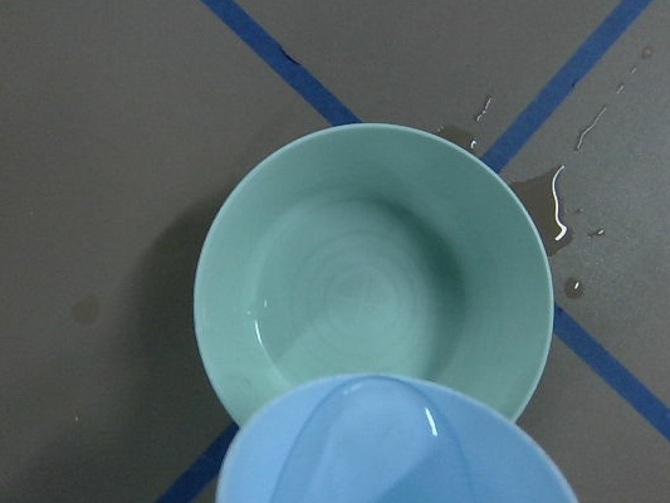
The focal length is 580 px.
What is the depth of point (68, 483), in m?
0.225
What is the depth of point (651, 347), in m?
0.242
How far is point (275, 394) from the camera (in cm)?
22.3
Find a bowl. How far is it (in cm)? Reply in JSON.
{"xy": [370, 249], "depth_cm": 23.7}
